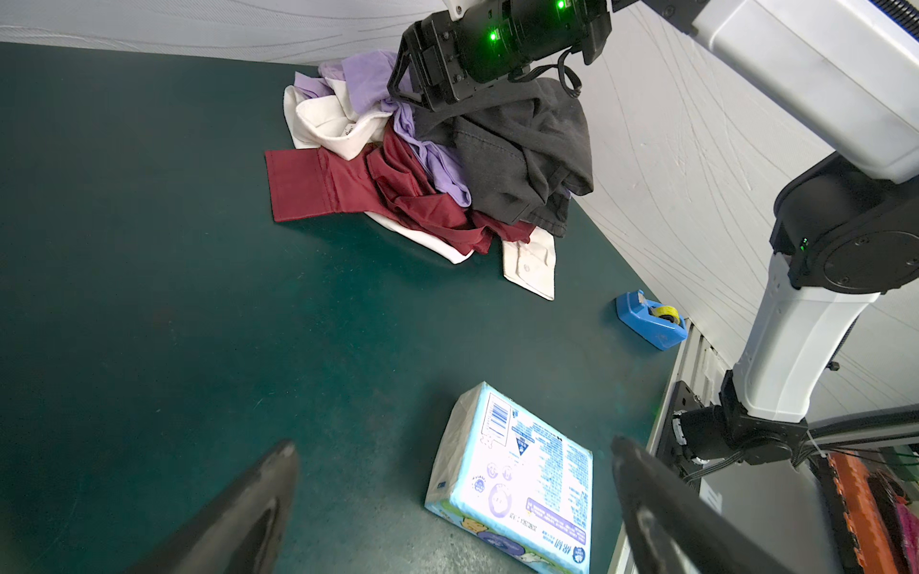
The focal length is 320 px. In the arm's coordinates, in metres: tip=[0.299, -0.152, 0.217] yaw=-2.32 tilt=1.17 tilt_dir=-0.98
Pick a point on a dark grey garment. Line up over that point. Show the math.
Dark grey garment: at (515, 130)
Spot straight below the gripper: (319, 511)
Offset right in the picture ≈ 0.118 m
Offset up in the picture ≈ 0.360 m
Picture right, in the arm's axes = (cos(yaw), sin(yaw)) = (cos(-2.32), sin(-2.32)) = (-0.681, -0.732)
Picture up, in the arm's axes = (-sin(yaw), cos(yaw)) = (0.732, -0.681)
Move = offset right × picture right + offset up × picture up = 0.118 × (-0.681, -0.732) + 0.360 × (0.732, -0.681) = (0.183, -0.332) m
New position = tip + move = (0.299, -0.152) + (0.183, -0.332) = (0.482, -0.484) m
Distance to move = √(0.183² + (-0.332)²) = 0.379 m
Lined up to begin with (within 0.02 m)? 0.379 ≥ 0.02, so no
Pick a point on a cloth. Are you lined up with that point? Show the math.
Cloth: at (528, 259)
Spot straight below the gripper: (319, 511)
Offset right in the picture ≈ 0.243 m
Offset up in the picture ≈ 0.317 m
Picture right, in the arm's axes = (cos(yaw), sin(yaw)) = (cos(-2.32), sin(-2.32)) = (-0.681, -0.732)
Picture up, in the arm's axes = (-sin(yaw), cos(yaw)) = (0.732, -0.681)
Move = offset right × picture right + offset up × picture up = 0.243 × (-0.681, -0.732) + 0.317 × (0.732, -0.681) = (0.067, -0.394) m
New position = tip + move = (0.299, -0.152) + (0.067, -0.394) = (0.366, -0.546) m
Distance to move = √(0.067² + (-0.394)²) = 0.400 m
Lined up (within 0.02 m)? 0.400 ≥ 0.02, so no
